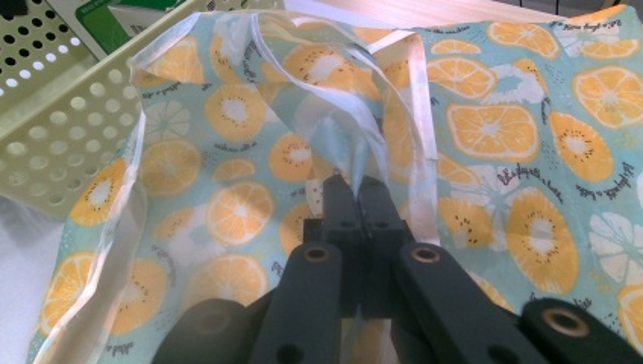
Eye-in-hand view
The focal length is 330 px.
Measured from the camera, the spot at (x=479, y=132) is 193 mm away.
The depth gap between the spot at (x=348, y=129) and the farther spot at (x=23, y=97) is 220 mm.
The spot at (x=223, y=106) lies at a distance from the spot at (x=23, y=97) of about 310 mm.
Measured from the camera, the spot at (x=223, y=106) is 198 mm away.
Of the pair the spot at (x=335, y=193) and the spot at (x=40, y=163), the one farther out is the spot at (x=40, y=163).
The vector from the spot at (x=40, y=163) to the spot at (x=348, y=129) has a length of 217 mm.
